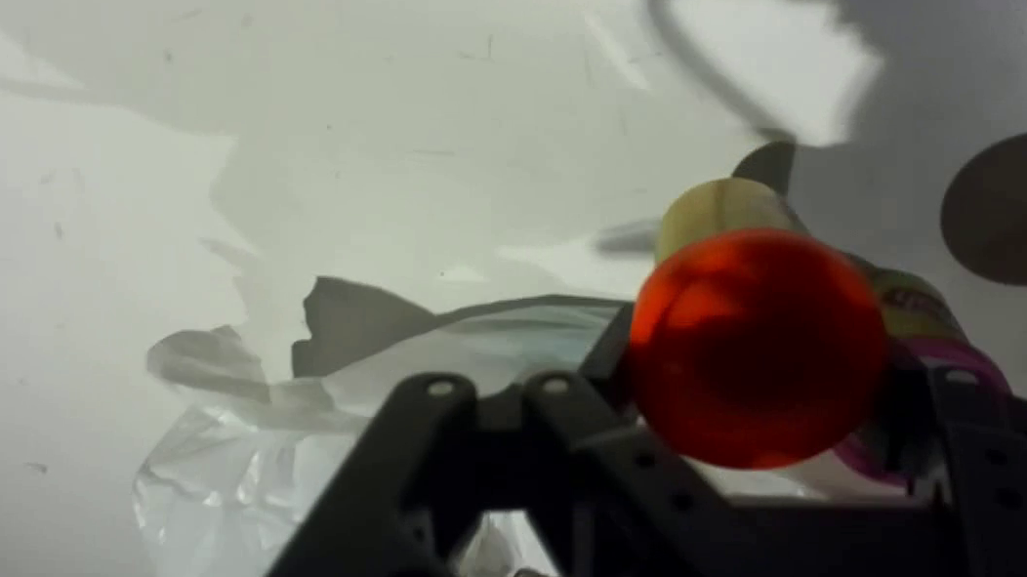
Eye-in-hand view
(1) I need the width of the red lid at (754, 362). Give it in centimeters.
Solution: 5.0 cm
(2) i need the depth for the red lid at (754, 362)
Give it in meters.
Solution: 0.138 m
